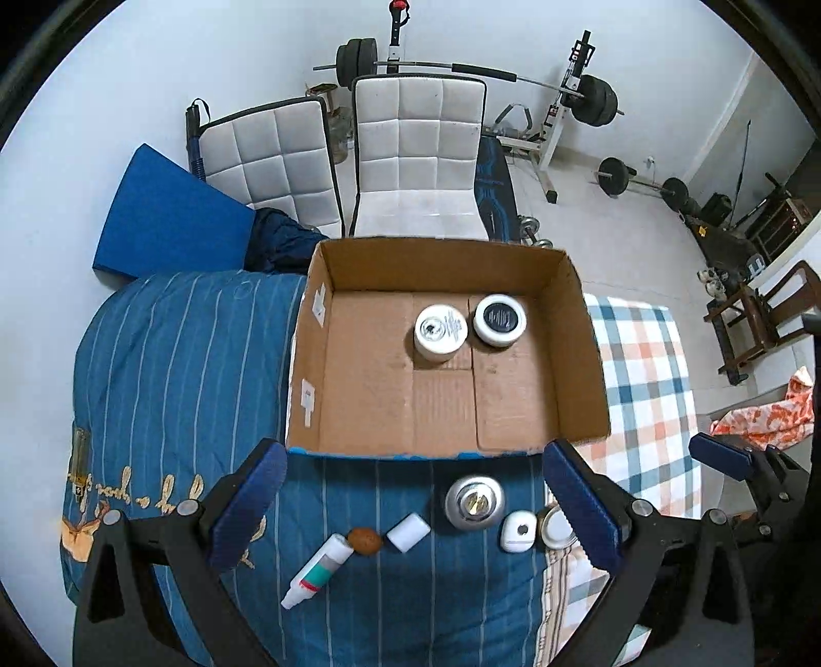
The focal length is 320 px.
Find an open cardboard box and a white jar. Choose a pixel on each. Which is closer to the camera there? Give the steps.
Open cardboard box: pixel (580, 318), depth ~ 35.1 cm
White jar: pixel (440, 329), depth ~ 39.9 cm
Compare the depths: 35.1 < 39.9
Closer: open cardboard box
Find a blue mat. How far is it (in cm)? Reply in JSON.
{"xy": [170, 216], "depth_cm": 49.9}
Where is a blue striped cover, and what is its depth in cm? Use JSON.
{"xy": [180, 359], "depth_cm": 38.6}
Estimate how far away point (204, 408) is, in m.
0.369
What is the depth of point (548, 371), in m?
0.417
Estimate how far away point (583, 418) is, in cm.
33.3
